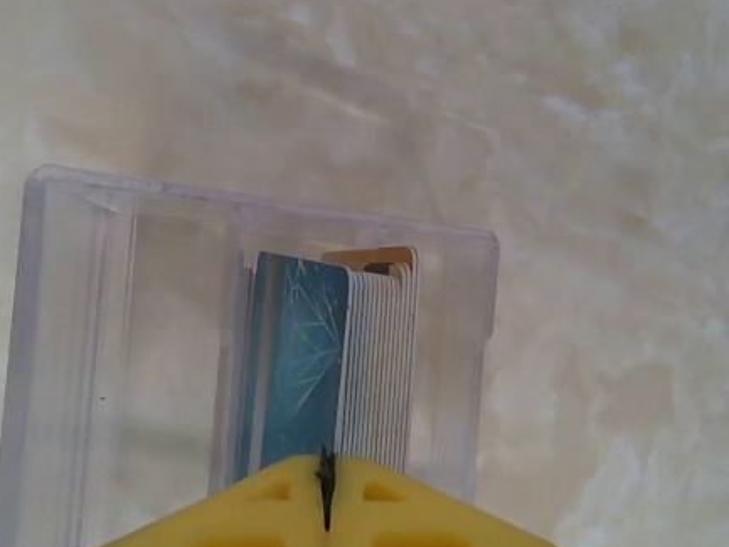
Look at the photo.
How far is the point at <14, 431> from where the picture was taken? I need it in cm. 15.0
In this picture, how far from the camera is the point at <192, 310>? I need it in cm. 16.9
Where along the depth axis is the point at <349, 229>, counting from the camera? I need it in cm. 18.8
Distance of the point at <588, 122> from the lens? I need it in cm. 22.7
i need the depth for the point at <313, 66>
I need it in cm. 18.2
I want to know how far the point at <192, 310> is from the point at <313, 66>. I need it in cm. 7.5
